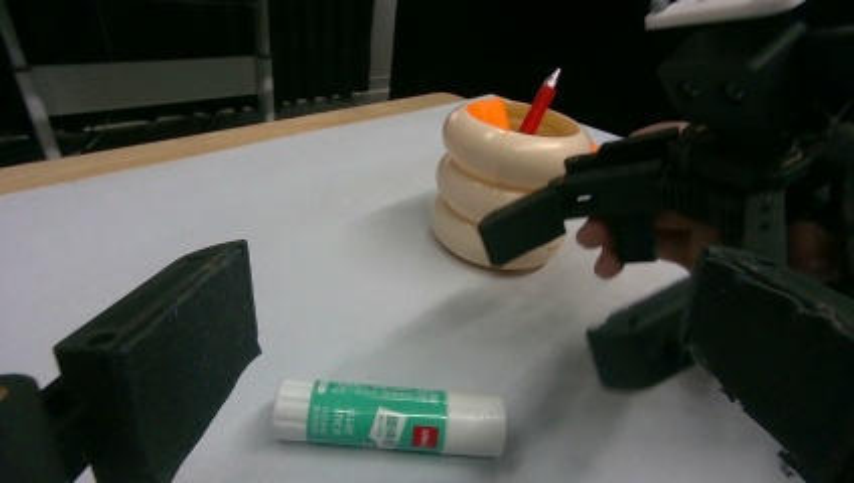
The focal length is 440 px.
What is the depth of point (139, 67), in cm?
149.4
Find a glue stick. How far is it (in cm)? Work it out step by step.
Location: (389, 417)
Edge pixels: (272, 407), (507, 428)
Size in the image = √((507 - 272)² + (428 - 407)²) = 236 px
Real size ≈ 9.7 cm
Distance = focal length × real size / size in the image = 440 × 9.7 / 236 = 18.1 cm
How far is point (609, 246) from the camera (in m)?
0.212
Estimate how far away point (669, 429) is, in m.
0.218
